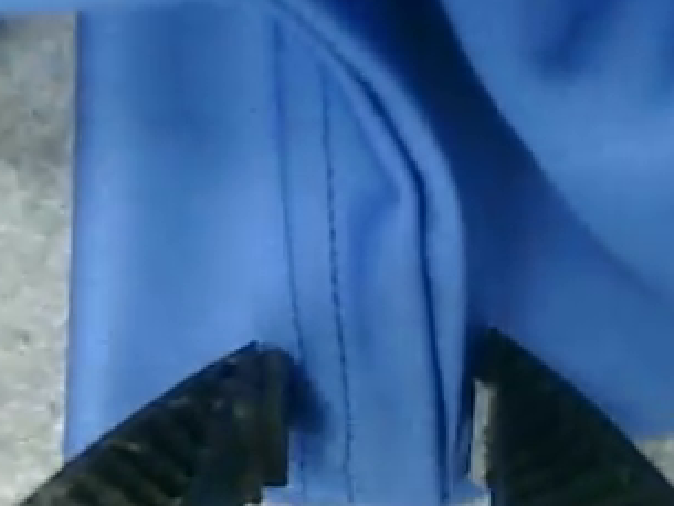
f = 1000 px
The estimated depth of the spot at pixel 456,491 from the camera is 13 centimeters.
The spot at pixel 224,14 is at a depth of 12 centimeters.
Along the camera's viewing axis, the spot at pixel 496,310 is 12 centimeters out.
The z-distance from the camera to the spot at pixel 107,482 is 10 centimeters.
